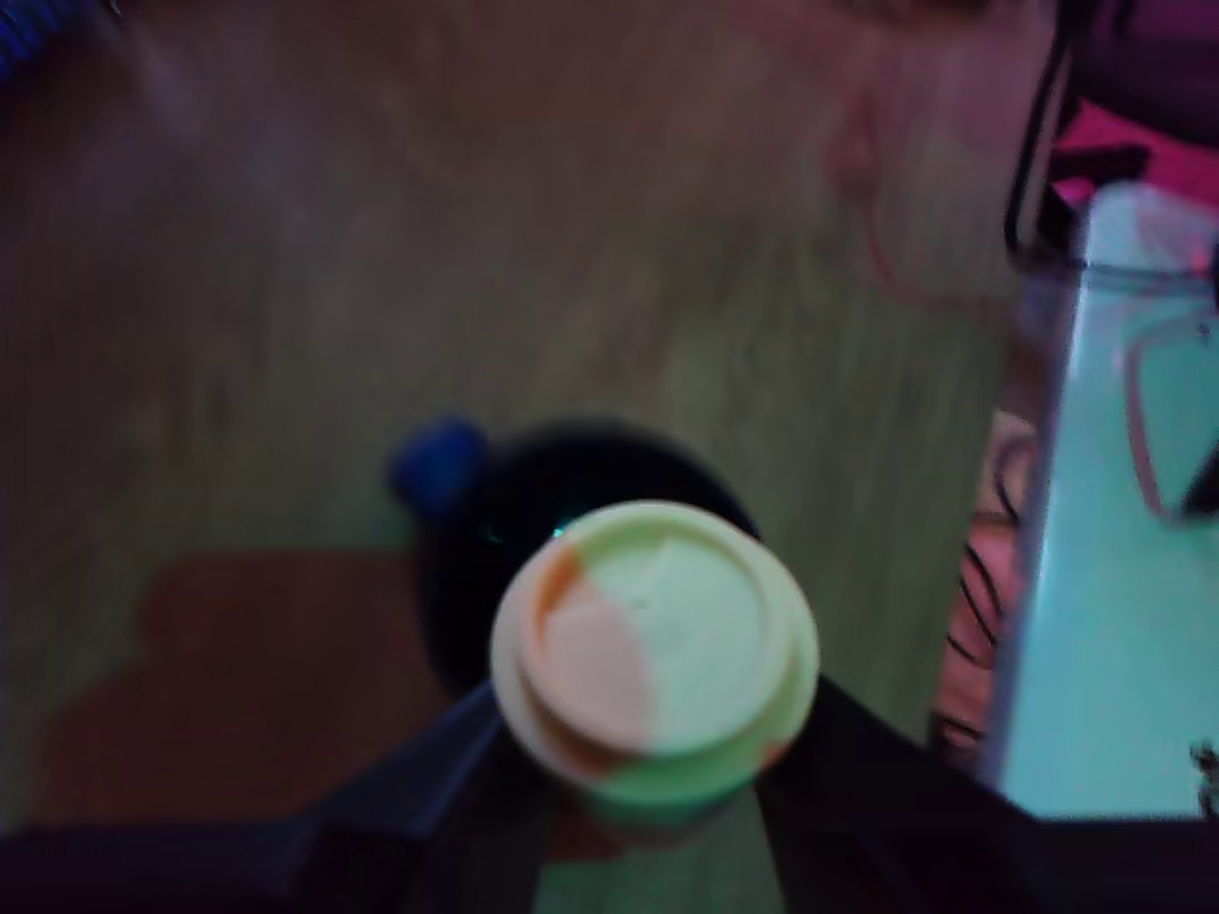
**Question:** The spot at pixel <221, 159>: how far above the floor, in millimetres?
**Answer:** 0 millimetres

